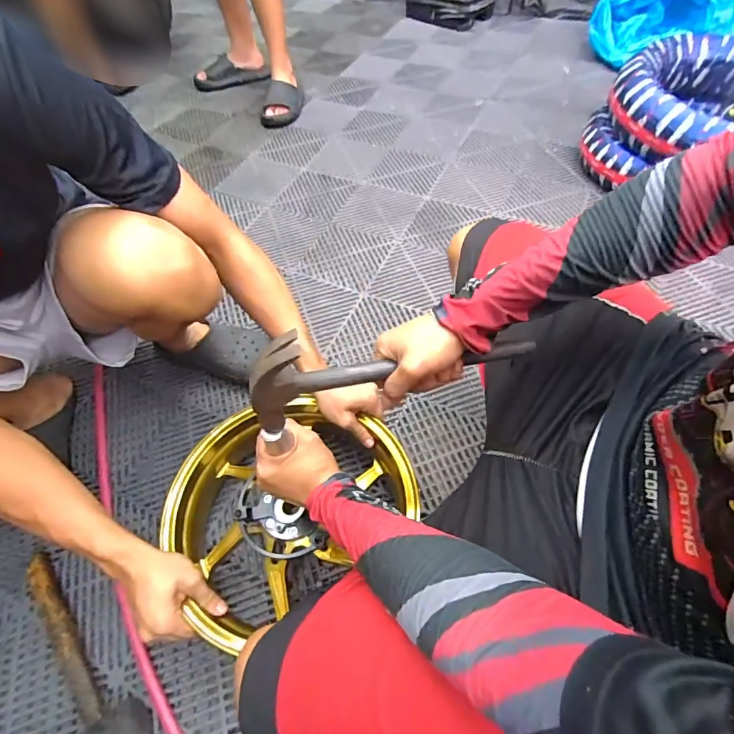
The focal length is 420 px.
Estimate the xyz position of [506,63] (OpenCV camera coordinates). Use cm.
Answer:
(49.7, -107.9, 149.7)

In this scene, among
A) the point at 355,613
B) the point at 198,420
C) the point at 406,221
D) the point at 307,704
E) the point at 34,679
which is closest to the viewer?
the point at 307,704

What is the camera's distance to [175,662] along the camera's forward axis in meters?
0.583

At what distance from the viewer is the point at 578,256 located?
1.206ft

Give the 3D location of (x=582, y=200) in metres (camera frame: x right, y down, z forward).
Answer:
(0.556, -0.430, 1.090)

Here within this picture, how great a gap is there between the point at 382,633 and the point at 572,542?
0.191 m

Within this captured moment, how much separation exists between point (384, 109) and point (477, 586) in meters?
1.480

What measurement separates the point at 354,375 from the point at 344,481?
13.0 cm

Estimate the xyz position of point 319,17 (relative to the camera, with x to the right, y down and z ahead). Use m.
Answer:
(-0.211, -1.554, 1.871)

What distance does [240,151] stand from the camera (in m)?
1.328

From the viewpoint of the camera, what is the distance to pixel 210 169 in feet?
4.204

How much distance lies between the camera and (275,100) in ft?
4.538

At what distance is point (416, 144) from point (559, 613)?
130.3 centimetres

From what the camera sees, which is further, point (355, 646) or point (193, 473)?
point (193, 473)

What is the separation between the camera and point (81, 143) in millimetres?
415

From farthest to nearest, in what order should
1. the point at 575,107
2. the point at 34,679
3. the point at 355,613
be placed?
1. the point at 575,107
2. the point at 34,679
3. the point at 355,613

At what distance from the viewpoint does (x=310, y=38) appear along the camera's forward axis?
5.721 ft

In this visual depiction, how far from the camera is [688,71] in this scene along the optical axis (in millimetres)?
1040

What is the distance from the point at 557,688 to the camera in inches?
8.52

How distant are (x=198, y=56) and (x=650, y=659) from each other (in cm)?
215.3

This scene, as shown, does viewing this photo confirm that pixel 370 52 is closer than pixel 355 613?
No

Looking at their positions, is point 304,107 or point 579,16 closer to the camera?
point 304,107

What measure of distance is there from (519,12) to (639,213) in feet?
6.319
